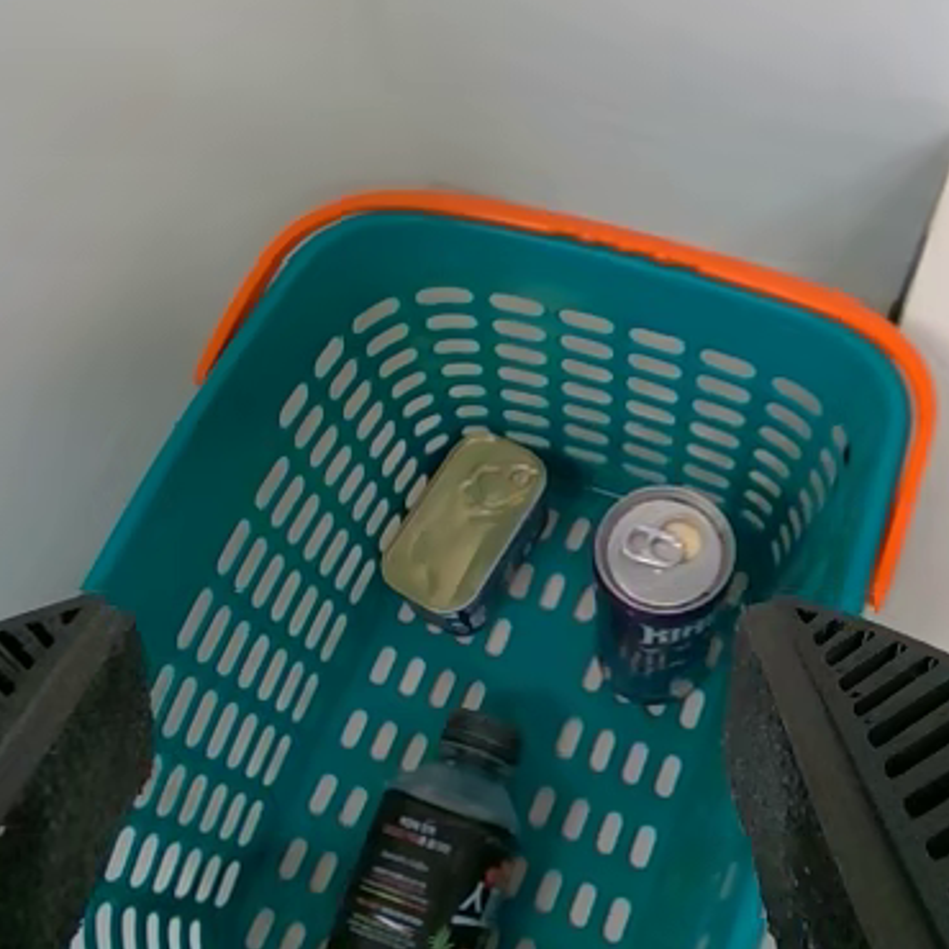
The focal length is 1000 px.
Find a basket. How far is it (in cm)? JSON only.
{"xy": [406, 324], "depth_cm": 47.9}
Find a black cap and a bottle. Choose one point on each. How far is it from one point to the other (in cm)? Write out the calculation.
Black cap: at (491, 739), depth ≈ 47.0 cm
Bottle: at (439, 850), depth ≈ 43.8 cm
Gap across the image ≈ 4.8 cm
Depth gap = 47.0 − 43.8 = 3.2 cm
Straight-line distance = √(gap across the image² + depth gap²) = √(4.8² + 3.2²) = 5.8 cm
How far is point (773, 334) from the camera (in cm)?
41.1
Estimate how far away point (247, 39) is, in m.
0.47
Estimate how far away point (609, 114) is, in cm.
55.5
